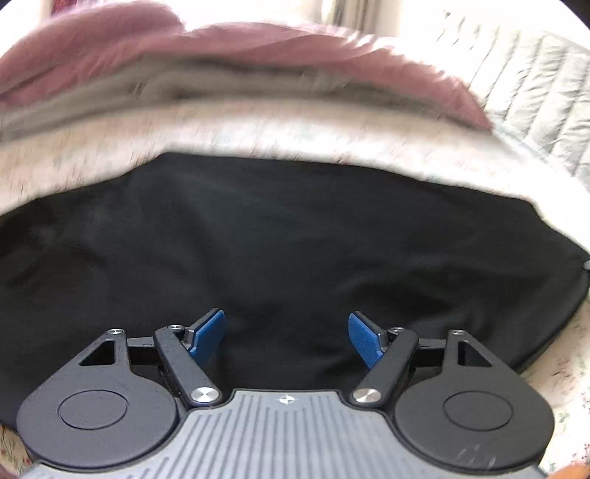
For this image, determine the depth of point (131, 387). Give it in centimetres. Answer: 6.0
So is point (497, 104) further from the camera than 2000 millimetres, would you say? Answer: No
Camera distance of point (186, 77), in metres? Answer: 0.462
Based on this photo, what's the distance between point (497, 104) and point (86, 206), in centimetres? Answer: 144.1
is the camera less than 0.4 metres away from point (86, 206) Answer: Yes
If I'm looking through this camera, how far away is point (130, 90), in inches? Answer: 17.3
